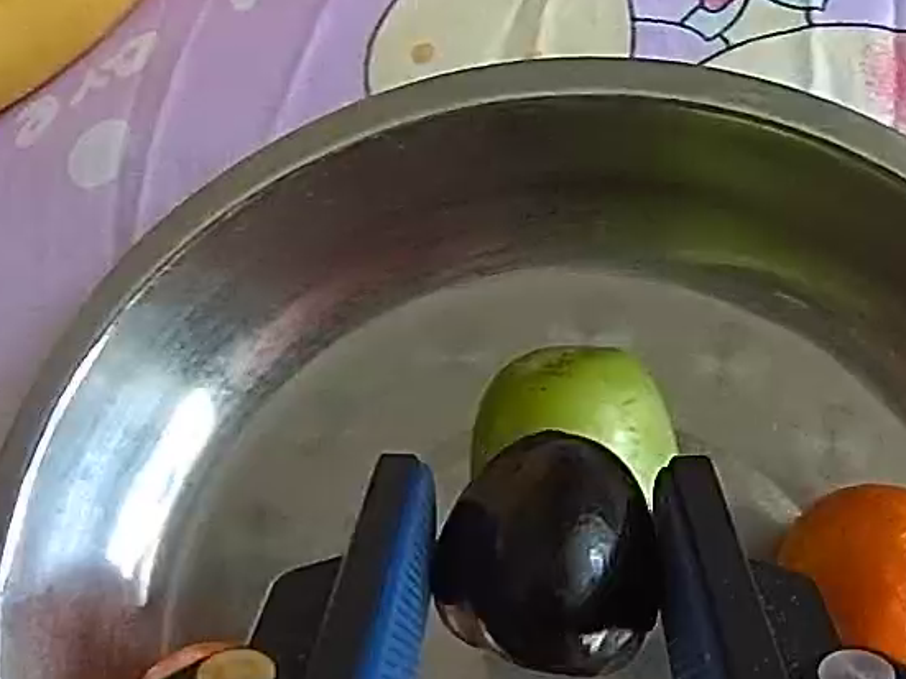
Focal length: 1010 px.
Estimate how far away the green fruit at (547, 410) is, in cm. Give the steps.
Actual span ≈ 3.3 cm
Edge pixels: (479, 403), (673, 424)
Span in pixels = sqrt((673 - 479)^2 + (424 - 403)^2) = 195 px
Distance = focal length * actual span / span in pixels = 1010 * 3.3 / 195 = 17.1 cm
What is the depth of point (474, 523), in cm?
11.5
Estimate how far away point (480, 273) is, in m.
0.206
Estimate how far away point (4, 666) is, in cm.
16.8
